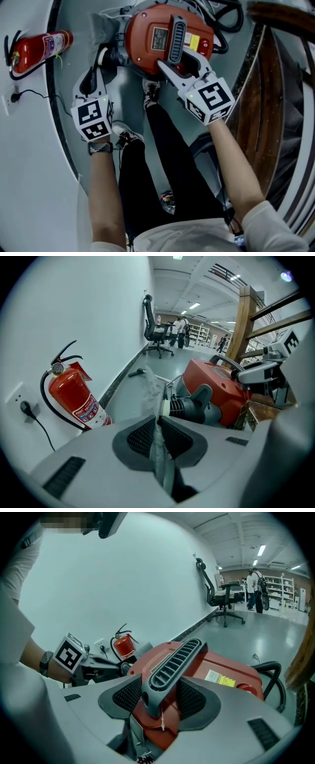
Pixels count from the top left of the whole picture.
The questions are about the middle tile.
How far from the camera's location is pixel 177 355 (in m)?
1.728

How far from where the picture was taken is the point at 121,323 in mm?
567

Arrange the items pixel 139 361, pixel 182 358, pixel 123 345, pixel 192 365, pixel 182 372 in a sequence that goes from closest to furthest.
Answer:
1. pixel 192 365
2. pixel 123 345
3. pixel 182 372
4. pixel 139 361
5. pixel 182 358

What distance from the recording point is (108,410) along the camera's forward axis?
47.1 cm

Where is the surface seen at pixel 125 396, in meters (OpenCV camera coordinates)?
(-0.267, 0.140, 0.593)

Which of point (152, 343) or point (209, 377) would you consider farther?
point (152, 343)

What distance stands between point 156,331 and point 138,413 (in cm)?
129.2

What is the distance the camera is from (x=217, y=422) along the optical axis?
12.3 cm

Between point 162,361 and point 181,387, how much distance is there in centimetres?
112.4

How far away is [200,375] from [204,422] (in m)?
0.100

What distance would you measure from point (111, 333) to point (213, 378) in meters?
0.687

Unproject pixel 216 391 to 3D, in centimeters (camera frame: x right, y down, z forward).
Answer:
(10.8, 1.9, 11.5)

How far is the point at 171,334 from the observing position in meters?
1.234

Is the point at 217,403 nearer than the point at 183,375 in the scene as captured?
Yes

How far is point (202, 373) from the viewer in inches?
5.62

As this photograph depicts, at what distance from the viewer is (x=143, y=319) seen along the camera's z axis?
124.6 centimetres

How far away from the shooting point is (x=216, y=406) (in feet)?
0.396

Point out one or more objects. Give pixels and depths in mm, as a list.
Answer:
- black ribbed inlet collar (189, 406): 122 mm
